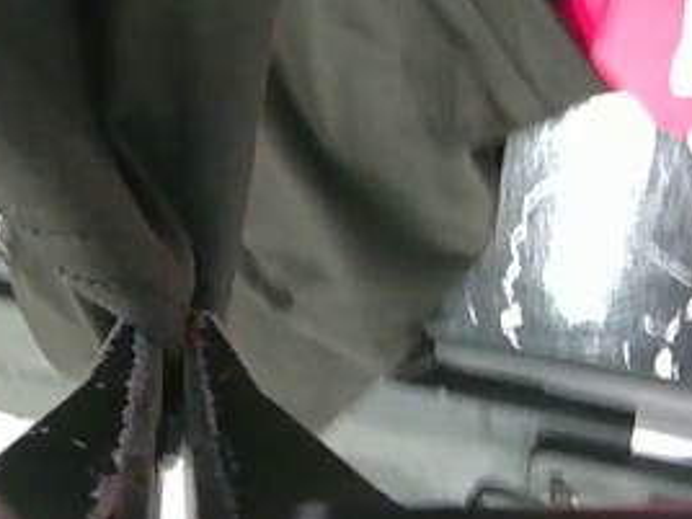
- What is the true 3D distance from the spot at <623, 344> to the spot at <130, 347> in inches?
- About 9.9 in.
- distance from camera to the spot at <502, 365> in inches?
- 14.8 in from the camera.
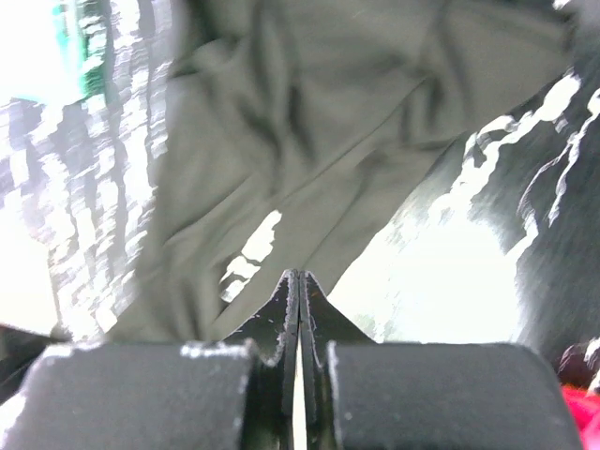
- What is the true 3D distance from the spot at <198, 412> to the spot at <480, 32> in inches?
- About 9.5 in.
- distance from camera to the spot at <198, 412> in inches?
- 1.4 in from the camera.
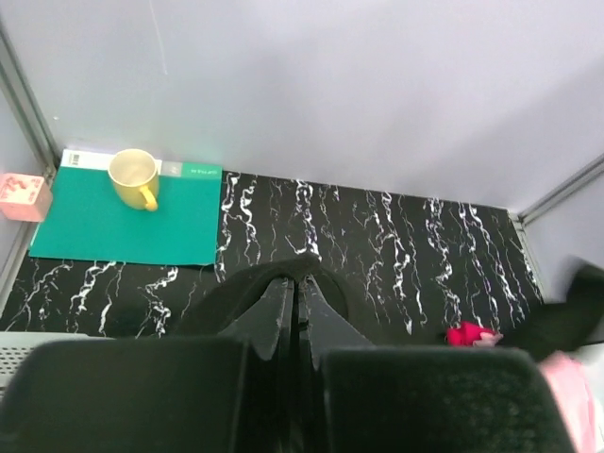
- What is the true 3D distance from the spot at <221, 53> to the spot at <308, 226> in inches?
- About 15.1 in.
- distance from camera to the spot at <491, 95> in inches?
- 27.1 in from the camera.
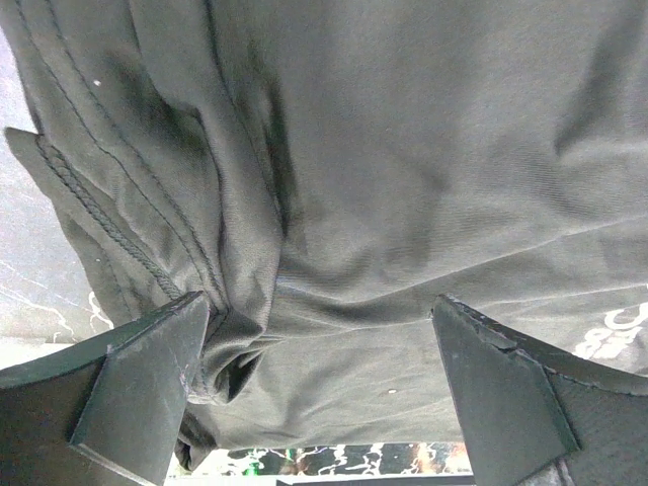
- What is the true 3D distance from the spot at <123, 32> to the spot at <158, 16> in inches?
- About 0.4 in.
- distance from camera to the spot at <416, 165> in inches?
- 5.8 in from the camera.
